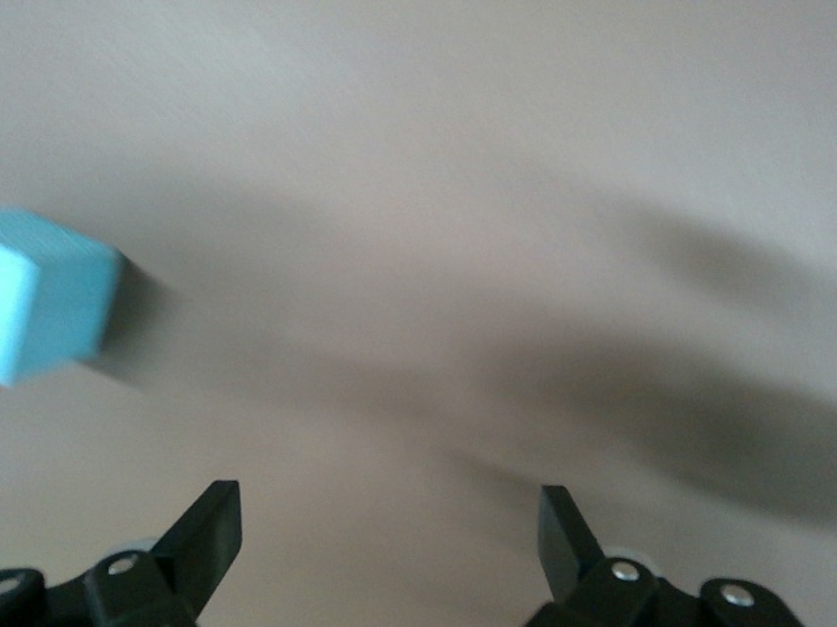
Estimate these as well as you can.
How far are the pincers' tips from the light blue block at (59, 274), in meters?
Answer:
0.191 m
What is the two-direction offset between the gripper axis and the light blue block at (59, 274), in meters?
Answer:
left 0.158 m; up 0.076 m
